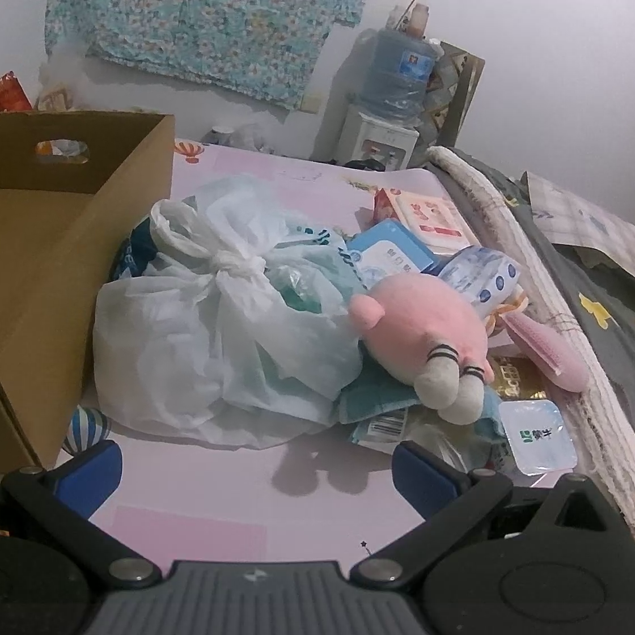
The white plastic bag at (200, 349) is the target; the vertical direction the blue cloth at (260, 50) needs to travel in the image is down.
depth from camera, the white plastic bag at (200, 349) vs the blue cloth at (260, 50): closer
